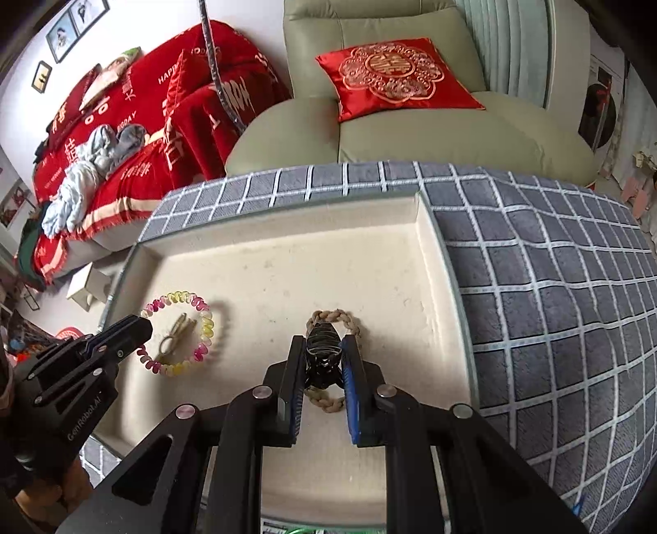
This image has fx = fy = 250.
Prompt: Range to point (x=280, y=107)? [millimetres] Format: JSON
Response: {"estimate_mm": 582}

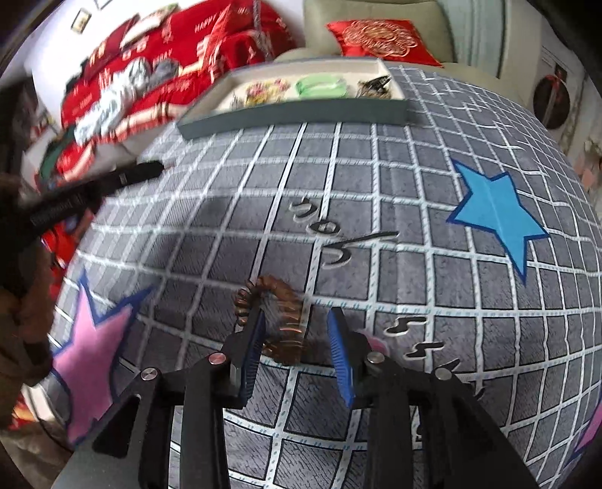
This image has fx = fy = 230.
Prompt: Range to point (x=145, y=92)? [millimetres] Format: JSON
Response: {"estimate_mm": 918}

